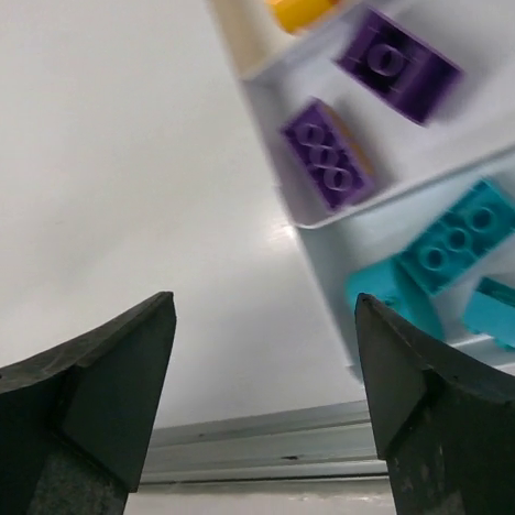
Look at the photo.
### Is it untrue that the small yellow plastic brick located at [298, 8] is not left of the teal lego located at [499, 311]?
Yes.

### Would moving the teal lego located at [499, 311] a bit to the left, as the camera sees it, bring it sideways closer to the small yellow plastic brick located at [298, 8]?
Yes.

